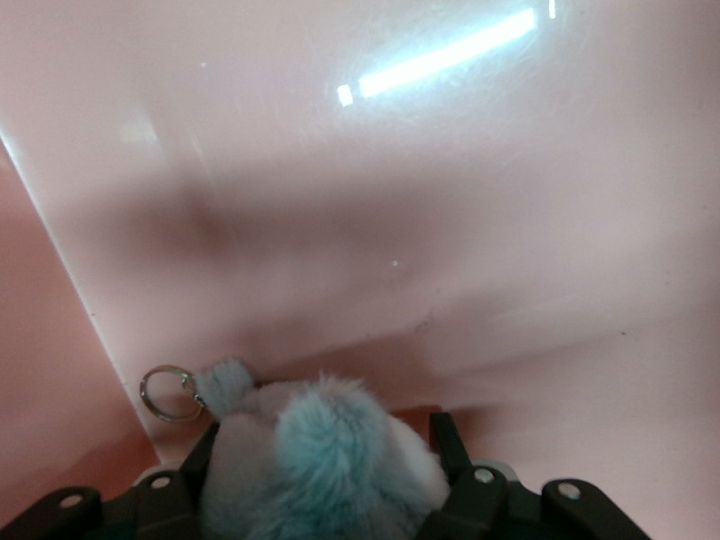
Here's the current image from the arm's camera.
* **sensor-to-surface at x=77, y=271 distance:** 0.15 meters.
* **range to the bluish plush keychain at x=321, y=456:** 0.12 meters.
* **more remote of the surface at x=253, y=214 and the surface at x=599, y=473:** The surface at x=599, y=473.
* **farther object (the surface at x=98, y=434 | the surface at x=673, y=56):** The surface at x=98, y=434.
